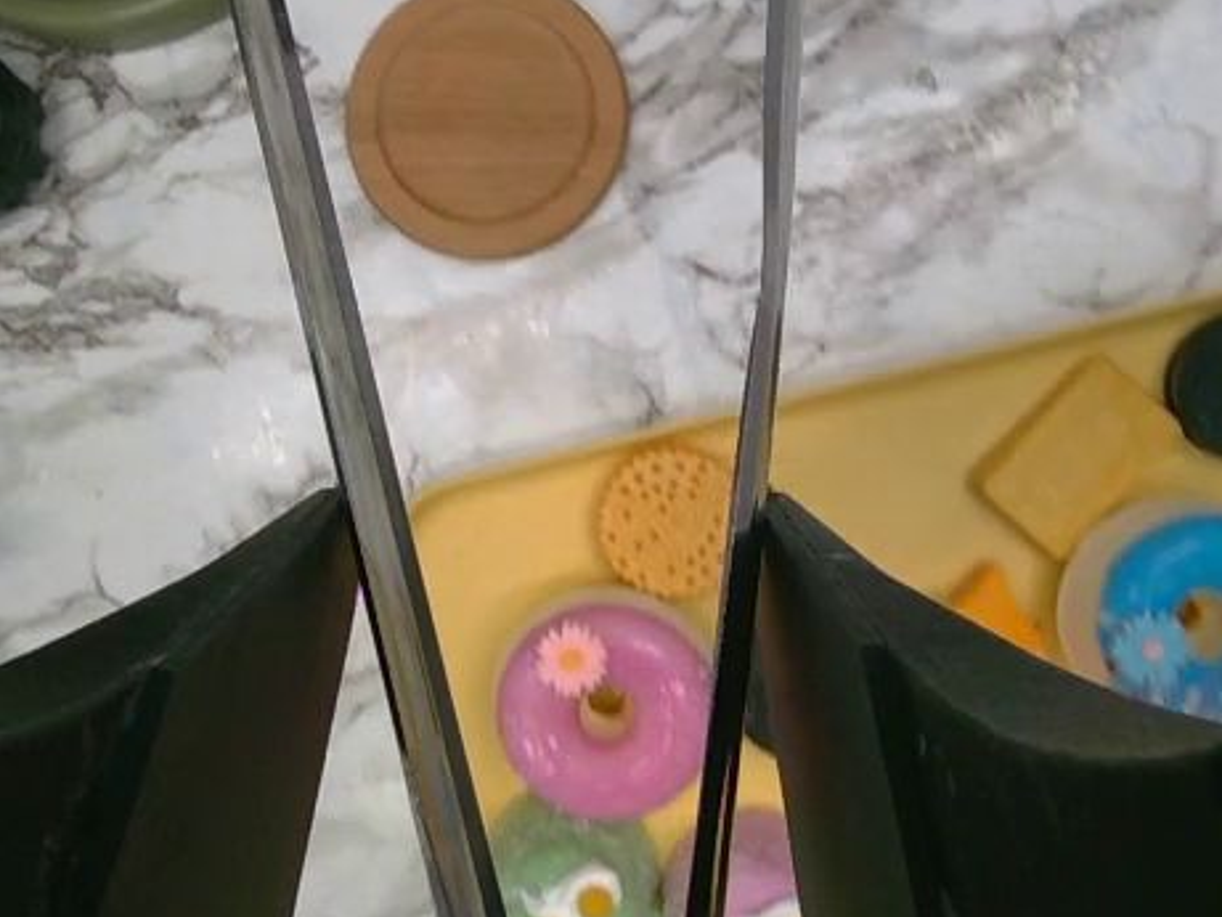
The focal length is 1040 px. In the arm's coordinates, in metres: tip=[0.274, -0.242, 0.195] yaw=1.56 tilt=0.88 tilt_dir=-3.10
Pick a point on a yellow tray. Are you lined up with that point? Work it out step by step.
Yellow tray: pixel (876, 454)
Going straight down, the gripper lands at: (613, 450)
Error right in the picture ≈ 0.081 m
Error up in the picture ≈ -0.002 m
Picture right, in the arm's axes = (cos(yaw), sin(yaw)) = (cos(1.56), sin(1.56)) = (0.011, 1.000)
Picture up, in the arm's axes = (-sin(yaw), cos(yaw)) = (-1.000, 0.011)
Move = error right * picture right + error up * picture up = 0.081 * (0.011, 1.000) + (-0.002) * (-1.000, 0.011) = (0.003, 0.081) m
New position = tip + move = (0.274, -0.242) + (0.003, 0.081) = (0.277, -0.161) m
Length of the move = sqrt(0.003^2 + 0.081^2) = 0.081 m
Lined up (within 0.02 m)? 0.081 >= 0.02, so no
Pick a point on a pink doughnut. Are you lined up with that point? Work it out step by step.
Pink doughnut: pixel (618, 772)
Going straight down, the gripper lands at: (613, 450)
Error right in the picture ≈ 0.002 m
Error up in the picture ≈ -0.094 m
Picture right, in the arm's axes = (cos(yaw), sin(yaw)) = (cos(1.56), sin(1.56)) = (0.011, 1.000)
Picture up, in the arm's axes = (-sin(yaw), cos(yaw)) = (-1.000, 0.011)
Move = error right * picture right + error up * picture up = 0.002 * (0.011, 1.000) + (-0.094) * (-1.000, 0.011) = (0.094, 0.001) m
New position = tip + move = (0.274, -0.242) + (0.094, 0.001) = (0.368, -0.241) m
Length of the move = sqrt(0.094^2 + 0.001^2) = 0.094 m
Lined up (within 0.02 m)? 0.094 >= 0.02, so no
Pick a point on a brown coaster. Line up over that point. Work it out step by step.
Brown coaster: pixel (489, 88)
Going straight down, the gripper lands at: (613, 450)
Error right in the picture ≈ -0.039 m
Error up in the picture ≈ 0.114 m
Picture right, in the arm's axes = (cos(yaw), sin(yaw)) = (cos(1.56), sin(1.56)) = (0.011, 1.000)
Picture up, in the arm's axes = (-sin(yaw), cos(yaw)) = (-1.000, 0.011)
Move = error right * picture right + error up * picture up = -0.039 * (0.011, 1.000) + 0.114 * (-1.000, 0.011) = (-0.114, -0.038) m
New position = tip + move = (0.274, -0.242) + (-0.114, -0.038) = (0.160, -0.280) m
Length of the move = sqrt((-0.114)^2 + (-0.038)^2) = 0.120 m
Lined up to begin with (within 0.02 m)? 0.120 >= 0.02, so no
